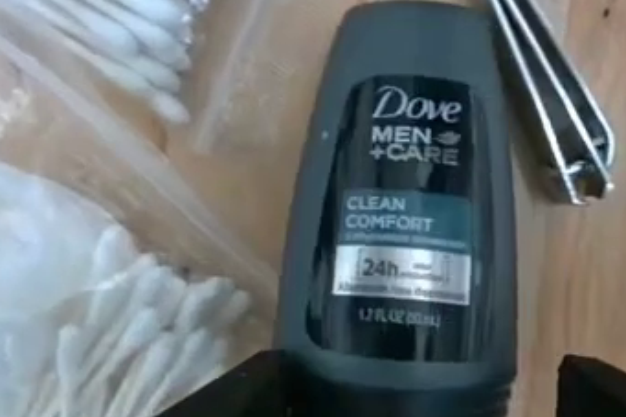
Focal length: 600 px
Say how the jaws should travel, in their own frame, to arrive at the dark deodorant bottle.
Left by 5 millimeters / up by 23 millimeters / forward by 1 millimeter
